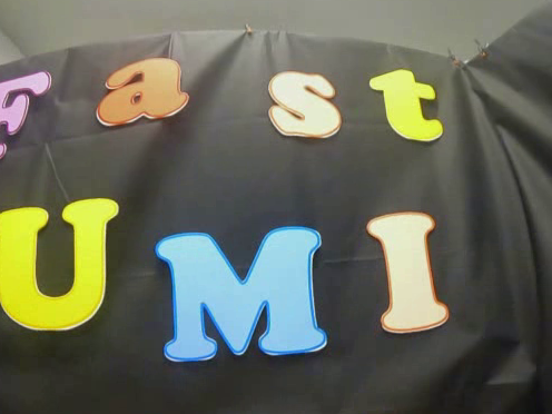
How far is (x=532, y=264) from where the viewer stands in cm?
73.2

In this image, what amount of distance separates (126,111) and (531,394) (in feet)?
4.14

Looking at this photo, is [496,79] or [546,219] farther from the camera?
[496,79]

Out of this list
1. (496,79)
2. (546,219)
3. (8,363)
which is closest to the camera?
(8,363)

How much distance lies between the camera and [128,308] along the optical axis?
664 millimetres

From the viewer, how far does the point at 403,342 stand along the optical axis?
69.8cm

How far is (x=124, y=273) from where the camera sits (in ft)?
2.24

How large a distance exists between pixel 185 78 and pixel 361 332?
791 millimetres

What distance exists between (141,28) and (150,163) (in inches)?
23.18

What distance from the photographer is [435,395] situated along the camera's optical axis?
0.66 m

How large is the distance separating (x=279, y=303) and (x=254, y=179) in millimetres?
301

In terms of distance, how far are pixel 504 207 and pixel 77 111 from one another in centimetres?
108.6

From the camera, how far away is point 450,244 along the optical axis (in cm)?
77.3

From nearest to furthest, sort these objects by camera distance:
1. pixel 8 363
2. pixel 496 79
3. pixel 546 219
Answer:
pixel 8 363, pixel 546 219, pixel 496 79

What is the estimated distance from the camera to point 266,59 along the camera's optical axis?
0.87 m

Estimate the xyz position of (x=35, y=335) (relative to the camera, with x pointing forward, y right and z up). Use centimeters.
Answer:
(58.8, -51.7, -28.1)

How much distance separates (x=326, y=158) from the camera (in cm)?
80.0

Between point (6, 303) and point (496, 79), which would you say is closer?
point (6, 303)

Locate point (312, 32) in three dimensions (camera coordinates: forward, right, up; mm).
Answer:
(977, 116, 616)

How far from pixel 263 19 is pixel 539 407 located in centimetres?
143.7

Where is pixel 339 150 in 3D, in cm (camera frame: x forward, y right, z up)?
(81.0, 14.6, 15.1)

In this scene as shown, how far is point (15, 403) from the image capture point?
0.51 meters

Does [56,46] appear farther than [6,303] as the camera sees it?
Yes
